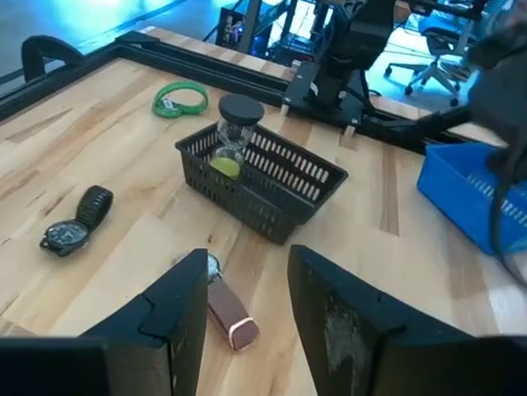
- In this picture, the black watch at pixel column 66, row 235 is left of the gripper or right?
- Left
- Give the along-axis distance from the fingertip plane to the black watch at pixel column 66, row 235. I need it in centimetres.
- 18.5 cm
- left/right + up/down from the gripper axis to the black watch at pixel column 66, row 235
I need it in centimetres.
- Left by 14.3 cm, down by 8.1 cm
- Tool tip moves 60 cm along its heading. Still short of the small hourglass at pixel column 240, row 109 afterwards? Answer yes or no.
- No
